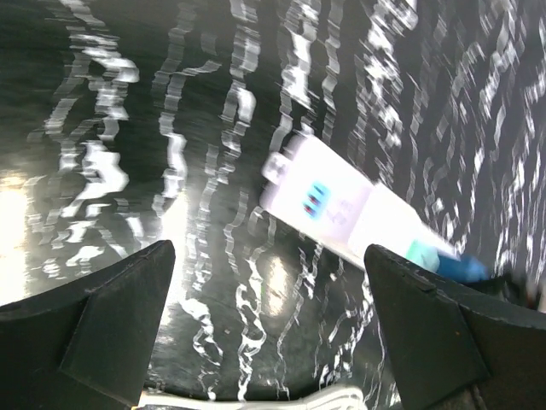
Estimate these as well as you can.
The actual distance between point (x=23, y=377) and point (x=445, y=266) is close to three hundred seventy millimetres.
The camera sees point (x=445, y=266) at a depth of three hundred fifty millimetres.
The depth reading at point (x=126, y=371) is one hundred one millimetres.
